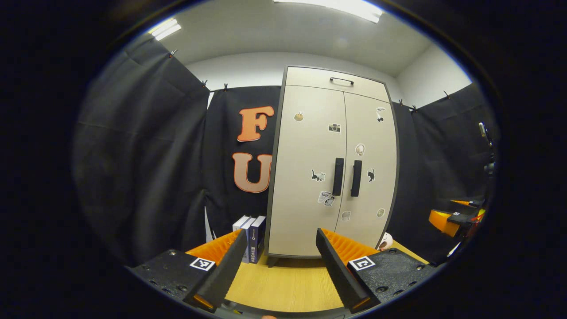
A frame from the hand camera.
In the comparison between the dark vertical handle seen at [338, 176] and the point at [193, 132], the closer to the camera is the dark vertical handle seen at [338, 176].
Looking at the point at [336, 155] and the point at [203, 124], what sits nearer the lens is the point at [336, 155].
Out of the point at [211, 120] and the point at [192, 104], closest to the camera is the point at [192, 104].
